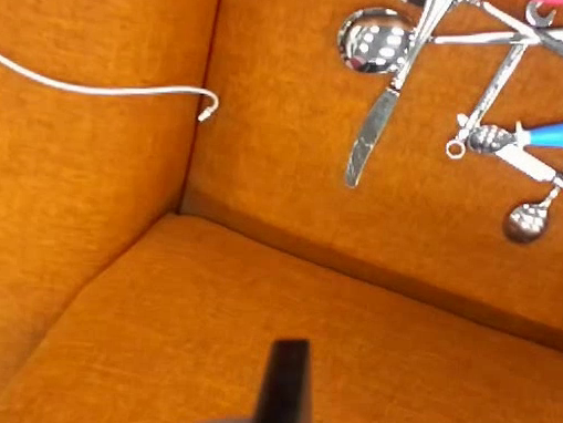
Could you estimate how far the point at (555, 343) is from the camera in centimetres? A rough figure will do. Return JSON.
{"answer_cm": 88}

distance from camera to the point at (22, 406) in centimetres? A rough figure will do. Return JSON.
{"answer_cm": 71}

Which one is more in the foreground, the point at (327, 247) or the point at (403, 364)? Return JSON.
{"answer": "point at (403, 364)"}

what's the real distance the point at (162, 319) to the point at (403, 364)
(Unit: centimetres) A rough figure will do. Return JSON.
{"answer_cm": 24}

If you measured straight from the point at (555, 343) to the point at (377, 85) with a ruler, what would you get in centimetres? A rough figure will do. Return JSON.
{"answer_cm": 35}

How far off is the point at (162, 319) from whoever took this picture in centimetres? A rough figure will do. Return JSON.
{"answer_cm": 79}

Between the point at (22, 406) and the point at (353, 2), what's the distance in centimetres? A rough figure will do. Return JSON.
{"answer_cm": 48}

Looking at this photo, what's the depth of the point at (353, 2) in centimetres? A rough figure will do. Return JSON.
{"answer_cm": 81}

